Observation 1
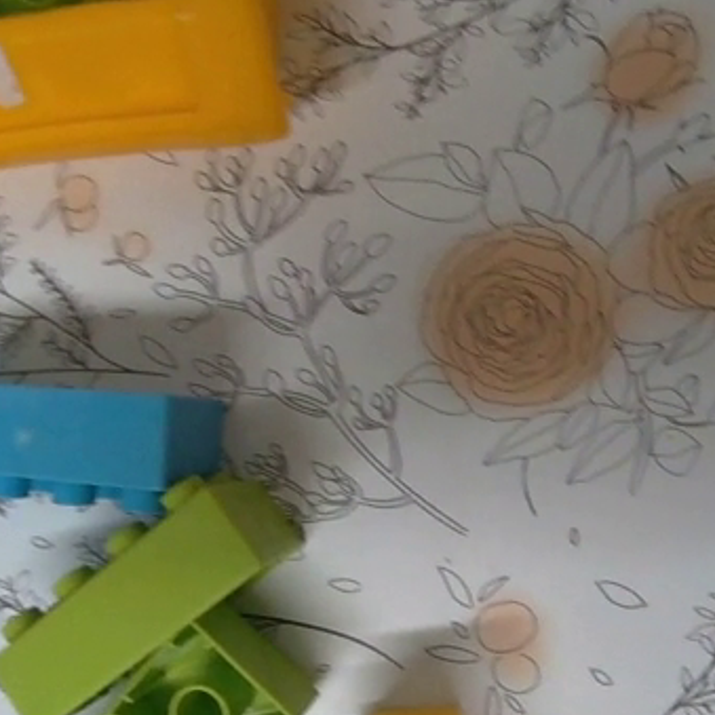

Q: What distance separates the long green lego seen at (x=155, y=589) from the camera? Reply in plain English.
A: 16.2 centimeters or so.
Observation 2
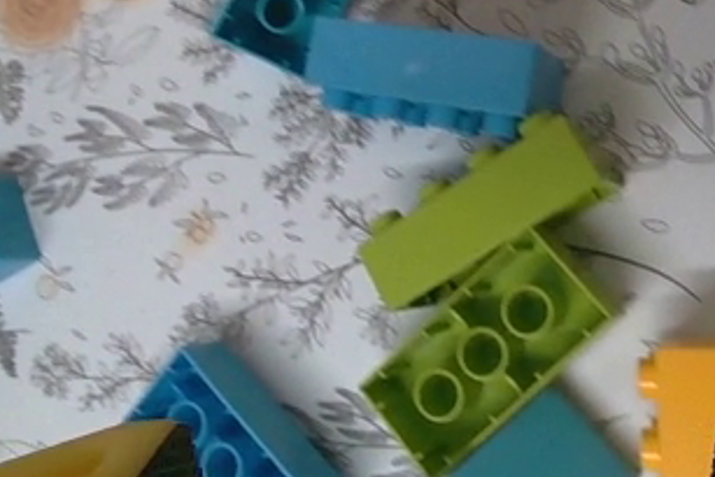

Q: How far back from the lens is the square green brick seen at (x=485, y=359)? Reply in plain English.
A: 23.4 centimeters, roughly.
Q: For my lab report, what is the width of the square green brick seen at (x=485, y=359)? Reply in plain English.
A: 3.2 centimeters, roughly.
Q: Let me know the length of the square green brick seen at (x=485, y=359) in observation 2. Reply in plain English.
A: I'd guess 6.2 centimeters.
